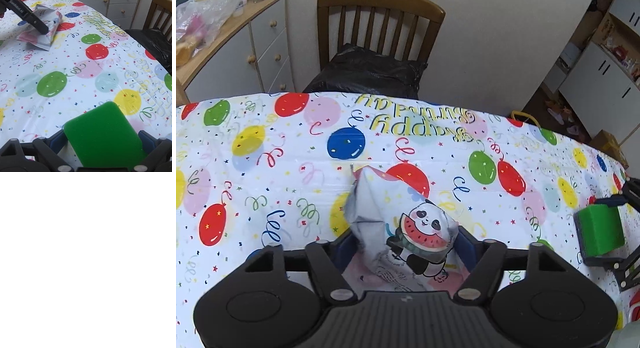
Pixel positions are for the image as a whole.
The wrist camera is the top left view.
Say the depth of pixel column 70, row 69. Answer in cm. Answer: Maybe 20.9 cm.
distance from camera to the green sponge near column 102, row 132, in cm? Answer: Its depth is about 12.2 cm.
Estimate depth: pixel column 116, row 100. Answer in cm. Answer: Approximately 17.9 cm.
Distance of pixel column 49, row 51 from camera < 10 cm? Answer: no
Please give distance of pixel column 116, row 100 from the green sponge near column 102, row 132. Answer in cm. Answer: Roughly 6.9 cm in a straight line.
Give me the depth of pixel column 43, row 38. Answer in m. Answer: 0.233 m.
